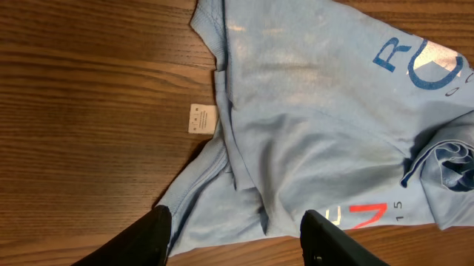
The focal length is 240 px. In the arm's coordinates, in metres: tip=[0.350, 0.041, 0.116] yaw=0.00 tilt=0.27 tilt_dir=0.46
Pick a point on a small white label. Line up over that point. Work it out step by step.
Small white label: pixel (203, 113)
Spot straight below the gripper: (203, 125)
Offset right in the picture ≈ 0.000 m
Offset up in the picture ≈ 0.012 m
Picture right, in the arm's axes = (cos(yaw), sin(yaw)) = (cos(0.00), sin(0.00)) = (1.000, 0.000)
Picture up, in the arm's axes = (-sin(yaw), cos(yaw)) = (0.000, 1.000)
Move = offset right * picture right + offset up * picture up = 0.000 * (1.000, 0.000) + 0.012 * (0.000, 1.000) = (0.000, 0.012) m
New position = tip + move = (0.350, 0.041) + (0.000, 0.012) = (0.350, 0.053) m
Distance to move = sqrt(0.000^2 + 0.012^2) = 0.012 m
Lined up to begin with (within 0.02 m)? 0.012 < 0.02, so yes
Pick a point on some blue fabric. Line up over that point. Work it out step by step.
Blue fabric: pixel (343, 140)
Spot straight below the gripper: (203, 125)
Offset right in the picture ≈ 0.143 m
Offset up in the picture ≈ -0.025 m
Picture right, in the arm's axes = (cos(yaw), sin(yaw)) = (cos(0.00), sin(0.00)) = (1.000, 0.000)
Picture up, in the arm's axes = (-sin(yaw), cos(yaw)) = (0.000, 1.000)
Move = offset right * picture right + offset up * picture up = 0.143 * (1.000, 0.000) + (-0.025) * (0.000, 1.000) = (0.143, -0.025) m
New position = tip + move = (0.350, 0.041) + (0.143, -0.025) = (0.493, 0.016) m
Distance to move = sqrt(0.143^2 + (-0.025)^2) = 0.145 m
Lined up to begin with (within 0.02 m)? 0.145 >= 0.02, so no
